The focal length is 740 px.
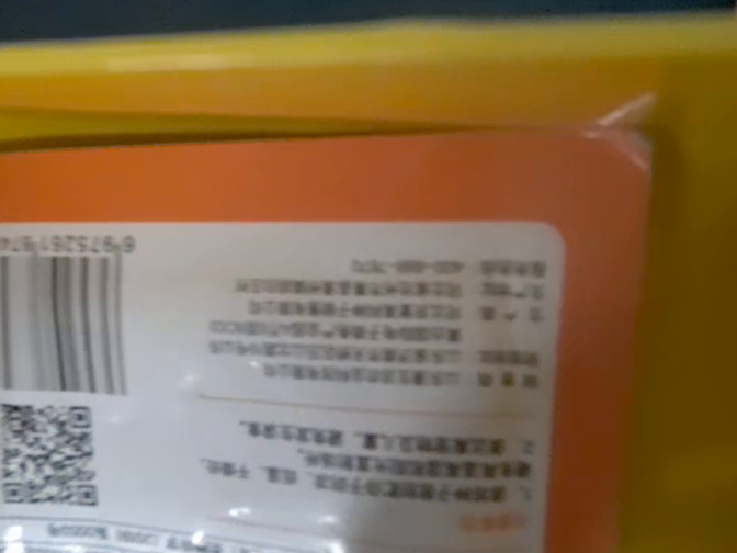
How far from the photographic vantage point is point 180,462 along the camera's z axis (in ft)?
0.397

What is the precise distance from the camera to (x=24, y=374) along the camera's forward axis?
0.118 m

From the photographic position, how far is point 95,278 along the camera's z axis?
0.378 feet

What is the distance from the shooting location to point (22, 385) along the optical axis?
118 millimetres

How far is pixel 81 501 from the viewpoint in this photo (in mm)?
121

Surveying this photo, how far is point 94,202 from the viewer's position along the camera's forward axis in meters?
0.114

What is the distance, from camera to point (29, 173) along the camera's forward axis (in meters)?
0.113

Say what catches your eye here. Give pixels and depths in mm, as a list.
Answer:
- seed bag [256, 422]: 120 mm

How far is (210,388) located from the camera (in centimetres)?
11.9
